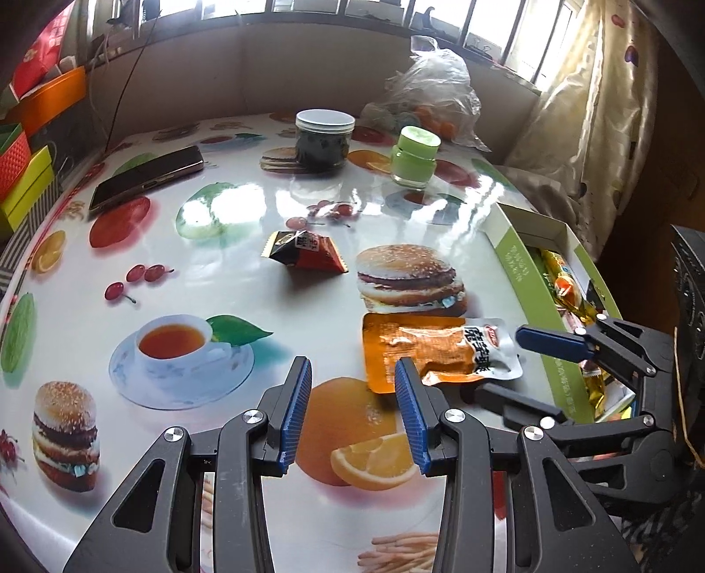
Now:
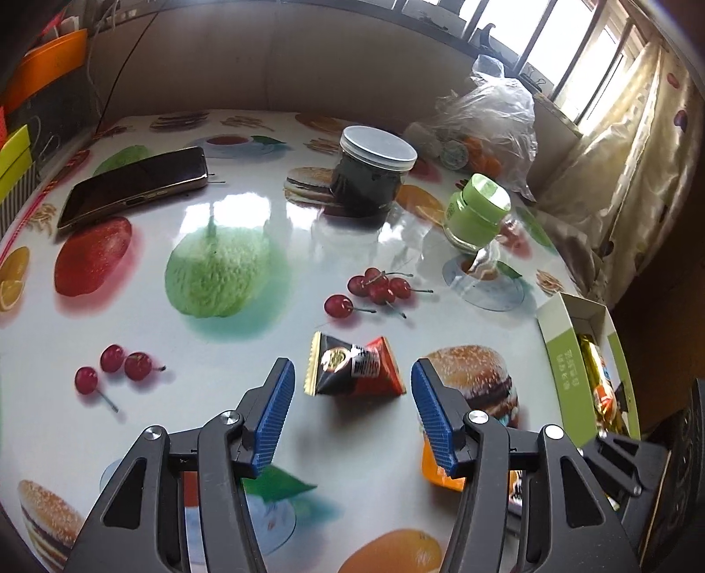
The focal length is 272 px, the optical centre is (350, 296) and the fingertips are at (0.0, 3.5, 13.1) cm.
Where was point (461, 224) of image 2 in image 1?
[401, 167]
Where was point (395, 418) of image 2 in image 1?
[338, 288]
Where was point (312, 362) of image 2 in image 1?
[269, 244]
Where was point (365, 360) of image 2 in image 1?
[305, 237]
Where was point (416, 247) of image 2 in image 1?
[365, 187]
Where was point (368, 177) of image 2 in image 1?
[319, 144]
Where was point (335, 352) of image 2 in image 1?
[286, 236]
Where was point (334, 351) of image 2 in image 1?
[285, 236]
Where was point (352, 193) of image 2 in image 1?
[310, 158]
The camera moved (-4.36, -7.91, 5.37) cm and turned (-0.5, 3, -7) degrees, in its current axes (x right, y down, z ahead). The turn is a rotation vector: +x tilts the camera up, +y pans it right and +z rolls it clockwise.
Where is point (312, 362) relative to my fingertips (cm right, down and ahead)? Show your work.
In image 1: (269, 244)
Lens distortion: small
Corrected for the turn = (269, 244) rotated by (0.5, -3, 7) degrees = (260, 230)
Shift in y = 230 - 362 = -132 px
Pixels from centre = 230 - 296 = -66 px
Depth = (focal length × move down - pixels from centre × move ahead) / shift = (272 × (-7.91) - (-66) × 5.37) / (-132) = (-2151.52 - (-354.42)) / (-132) = -1797.1 / (-132) = 13.6 cm
Right of the camera = (x - centre x) × depth / focal length = (312 - 350) × 13.6 / 272 = -1.9 cm
Down from the camera = (y - centre y) × depth / focal length = (362 - 296) × 13.6 / 272 = 3.3 cm
Offset = (right, down, depth) - fingertips = (-1.9, 3.3, 13.6) - (0.0, 3.5, 13.1) = (-1.9, -0.2, 0.5) cm
Between the fingers? maybe
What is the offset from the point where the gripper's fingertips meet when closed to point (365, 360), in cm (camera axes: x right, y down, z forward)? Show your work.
In image 1: (305, 237)
Lens distortion: small
Corrected for the turn = (305, 237) rotated by (0.5, -3, 7) degrees = (298, 228)
Shift in y = 228 - 360 = -132 px
Pixels from centre = 228 - 296 = -68 px
Depth = (focal length × move down - pixels from centre × move ahead) / shift = (272 × (-7.91) - (-68) × 5.37) / (-132) = (-2151.52 - (-365.16)) / (-132) = -1786.36 / (-132) = 13.5 cm
Right of the camera = (x - centre x) × depth / focal length = (365 - 350) × 13.5 / 272 = 0.7 cm
Down from the camera = (y - centre y) × depth / focal length = (360 - 296) × 13.5 / 272 = 3.2 cm
Offset = (right, down, depth) - fingertips = (0.7, 3.2, 13.5) - (0.0, 3.5, 13.1) = (0.7, -0.3, 0.4) cm
Between the fingers? yes
